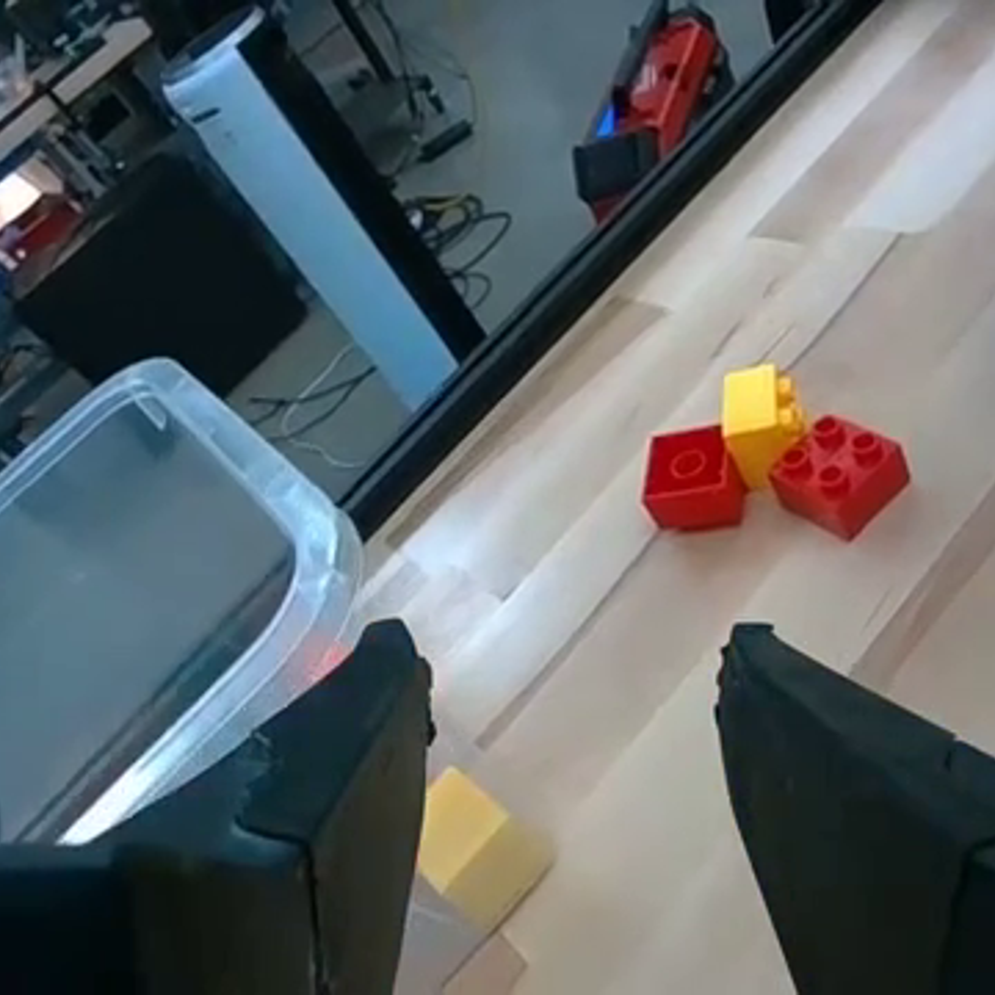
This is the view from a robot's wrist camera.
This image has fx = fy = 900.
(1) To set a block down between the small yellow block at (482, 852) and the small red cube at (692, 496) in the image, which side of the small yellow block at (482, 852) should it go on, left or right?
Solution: Right
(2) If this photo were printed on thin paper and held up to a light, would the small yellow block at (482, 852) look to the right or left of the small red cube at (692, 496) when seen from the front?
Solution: Left
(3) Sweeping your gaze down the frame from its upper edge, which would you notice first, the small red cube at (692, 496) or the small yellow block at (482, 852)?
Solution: The small red cube
